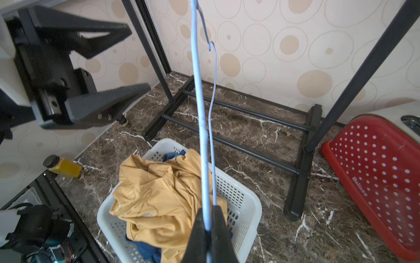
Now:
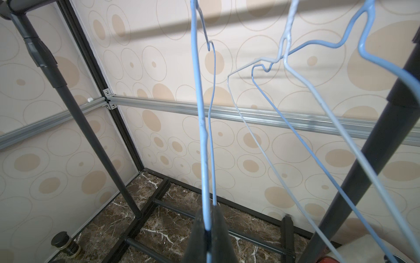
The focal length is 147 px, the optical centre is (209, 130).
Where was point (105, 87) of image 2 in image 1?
out of view
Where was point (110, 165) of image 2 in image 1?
[143, 33]
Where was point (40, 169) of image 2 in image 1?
hidden
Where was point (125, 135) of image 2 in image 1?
[150, 27]
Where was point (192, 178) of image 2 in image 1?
[219, 75]
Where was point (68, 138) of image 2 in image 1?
[97, 17]
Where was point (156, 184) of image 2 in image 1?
[184, 82]
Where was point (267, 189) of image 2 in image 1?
[302, 76]
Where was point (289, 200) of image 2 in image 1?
[324, 86]
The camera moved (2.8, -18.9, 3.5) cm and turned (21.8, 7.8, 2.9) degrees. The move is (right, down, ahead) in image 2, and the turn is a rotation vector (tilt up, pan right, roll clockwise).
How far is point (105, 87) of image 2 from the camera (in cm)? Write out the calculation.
Match in image 1: out of view, so can't triangulate
Depth by eye ≈ 66.0 cm
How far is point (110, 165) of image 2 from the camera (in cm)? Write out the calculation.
Match in image 1: (143, 33)
Lens distortion: small, but non-square pixels can throw off triangulation
Depth by eye ≈ 46.3 cm
